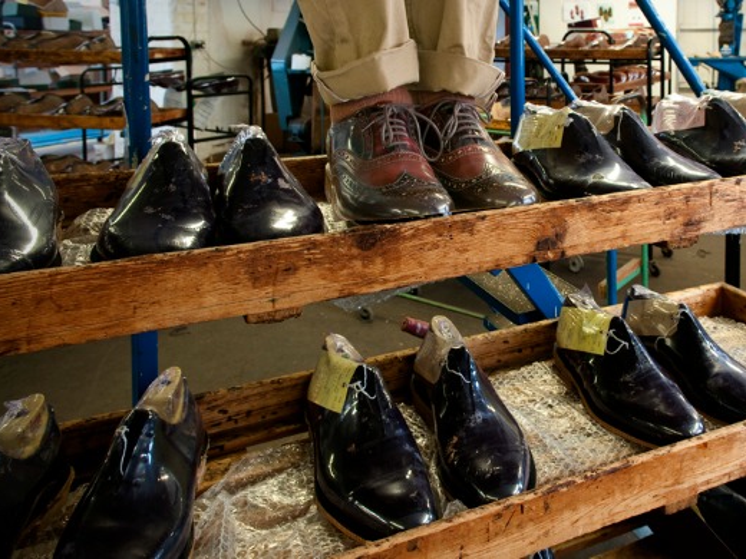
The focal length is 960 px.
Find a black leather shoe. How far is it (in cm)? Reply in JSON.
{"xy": [363, 450], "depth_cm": 114.0}
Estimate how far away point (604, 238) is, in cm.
106.1
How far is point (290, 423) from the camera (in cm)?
138.5
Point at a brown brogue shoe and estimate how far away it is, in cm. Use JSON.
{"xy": [382, 168], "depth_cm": 105.8}
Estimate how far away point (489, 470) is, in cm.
112.9
